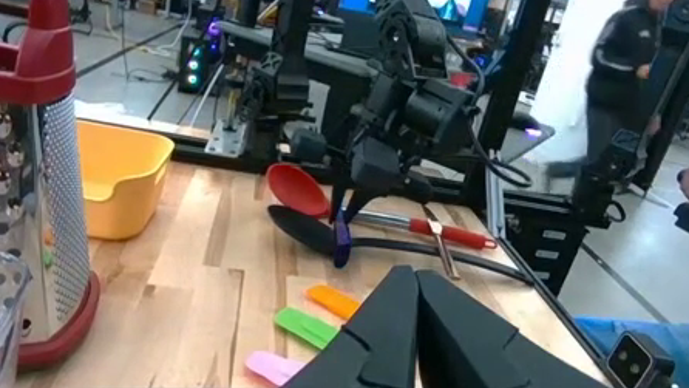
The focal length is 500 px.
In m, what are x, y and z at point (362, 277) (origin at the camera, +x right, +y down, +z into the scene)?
(0.017, 0.077, 0.461)

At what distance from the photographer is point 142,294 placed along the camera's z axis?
0.38 metres

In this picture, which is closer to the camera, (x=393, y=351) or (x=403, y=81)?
(x=393, y=351)

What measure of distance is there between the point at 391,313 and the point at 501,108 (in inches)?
27.65

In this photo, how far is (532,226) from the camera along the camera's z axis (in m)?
0.86

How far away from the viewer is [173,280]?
15.75 inches

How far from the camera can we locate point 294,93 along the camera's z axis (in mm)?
606

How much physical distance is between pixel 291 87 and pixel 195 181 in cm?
16.1

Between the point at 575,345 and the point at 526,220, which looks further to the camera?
the point at 526,220

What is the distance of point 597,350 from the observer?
17.53 inches

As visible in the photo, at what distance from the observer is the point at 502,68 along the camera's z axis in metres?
0.71

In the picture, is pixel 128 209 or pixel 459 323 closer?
pixel 459 323

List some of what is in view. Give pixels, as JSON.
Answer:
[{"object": "person", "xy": [627, 65]}]

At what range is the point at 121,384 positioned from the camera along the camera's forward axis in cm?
31.0

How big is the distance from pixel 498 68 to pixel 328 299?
1.512 ft

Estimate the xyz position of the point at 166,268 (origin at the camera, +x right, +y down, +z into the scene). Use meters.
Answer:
(-0.144, 0.060, 0.411)

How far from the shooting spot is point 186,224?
0.47 metres

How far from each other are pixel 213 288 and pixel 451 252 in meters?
0.25
